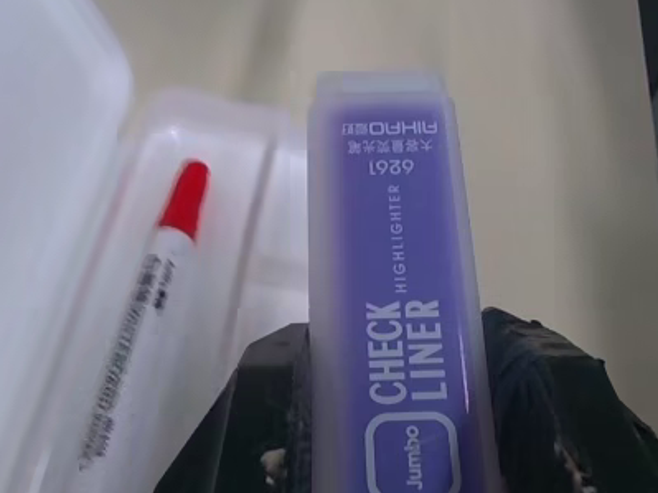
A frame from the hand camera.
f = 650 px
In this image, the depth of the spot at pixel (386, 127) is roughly 4 inches.
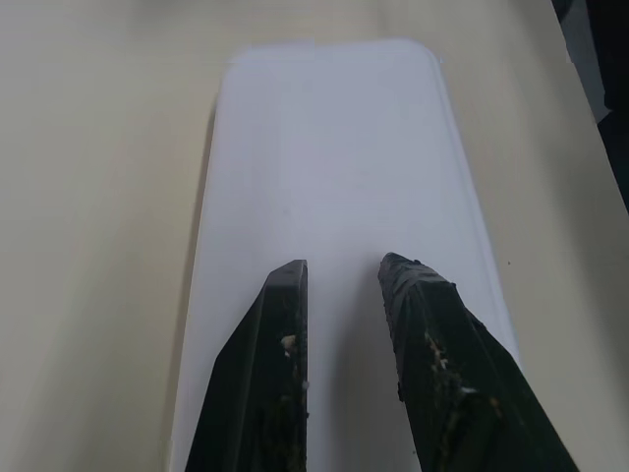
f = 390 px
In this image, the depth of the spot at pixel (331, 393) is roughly 3 inches.
